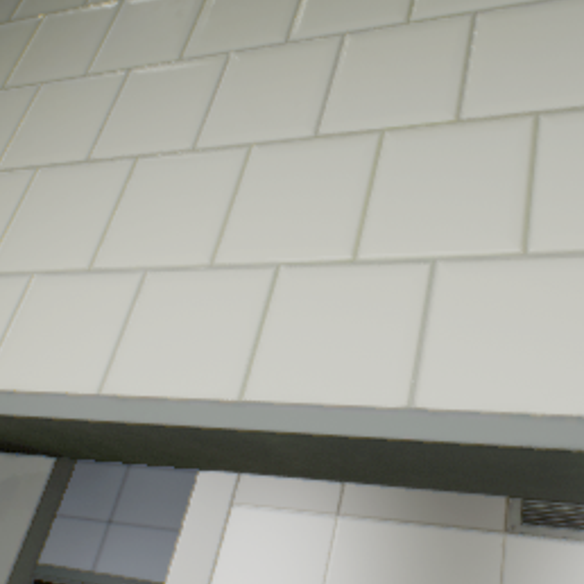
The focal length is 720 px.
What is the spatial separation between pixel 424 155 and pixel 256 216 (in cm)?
29

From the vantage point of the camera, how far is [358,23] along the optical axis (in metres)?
1.33

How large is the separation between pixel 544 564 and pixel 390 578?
33.4 inches

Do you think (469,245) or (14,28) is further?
(14,28)

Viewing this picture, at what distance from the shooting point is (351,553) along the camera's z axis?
416cm

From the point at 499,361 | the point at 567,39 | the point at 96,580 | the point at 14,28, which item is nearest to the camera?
the point at 499,361

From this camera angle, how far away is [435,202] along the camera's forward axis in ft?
3.40

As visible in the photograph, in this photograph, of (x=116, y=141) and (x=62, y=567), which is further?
(x=62, y=567)

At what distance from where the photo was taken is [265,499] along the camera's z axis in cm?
460

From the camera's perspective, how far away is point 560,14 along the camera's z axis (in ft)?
3.64

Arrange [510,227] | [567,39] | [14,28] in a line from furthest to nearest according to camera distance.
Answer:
[14,28]
[567,39]
[510,227]

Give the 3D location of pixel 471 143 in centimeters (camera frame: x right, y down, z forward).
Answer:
(28, -23, 106)

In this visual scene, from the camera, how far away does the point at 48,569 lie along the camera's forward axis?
6.65 metres

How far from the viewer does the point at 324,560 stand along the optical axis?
166 inches

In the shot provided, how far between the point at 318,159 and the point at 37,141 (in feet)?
2.28

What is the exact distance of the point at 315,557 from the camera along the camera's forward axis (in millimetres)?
4257

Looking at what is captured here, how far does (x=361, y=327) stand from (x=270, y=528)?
3.76 m

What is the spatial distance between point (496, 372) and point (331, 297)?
0.27 metres

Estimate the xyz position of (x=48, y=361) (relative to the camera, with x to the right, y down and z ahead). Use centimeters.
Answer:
(-38, 11, 124)

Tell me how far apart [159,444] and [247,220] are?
1.23 feet

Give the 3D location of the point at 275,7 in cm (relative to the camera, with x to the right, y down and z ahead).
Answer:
(-2, -58, 147)

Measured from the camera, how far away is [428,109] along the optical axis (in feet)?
3.73

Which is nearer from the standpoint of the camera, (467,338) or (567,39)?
(467,338)
